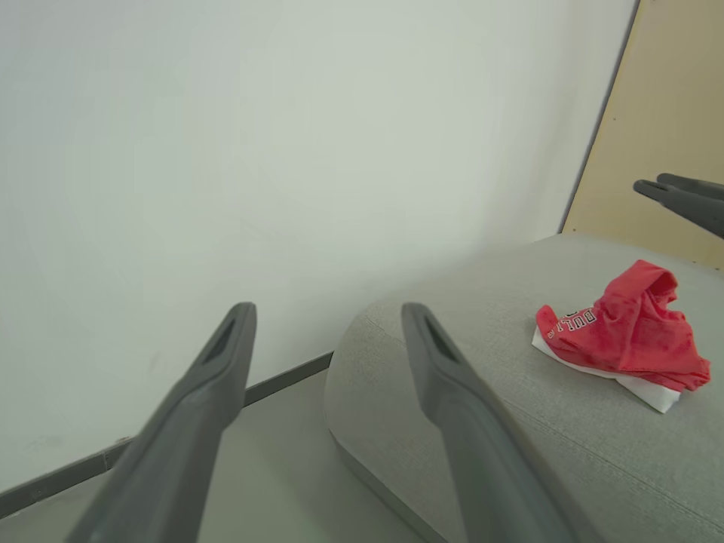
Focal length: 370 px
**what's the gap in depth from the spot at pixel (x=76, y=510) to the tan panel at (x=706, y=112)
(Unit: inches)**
34.6 inches

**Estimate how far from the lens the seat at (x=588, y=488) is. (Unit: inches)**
14.3 inches

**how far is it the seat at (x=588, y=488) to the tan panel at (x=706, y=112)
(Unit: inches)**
65.7 inches

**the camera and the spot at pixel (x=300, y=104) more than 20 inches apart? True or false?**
true

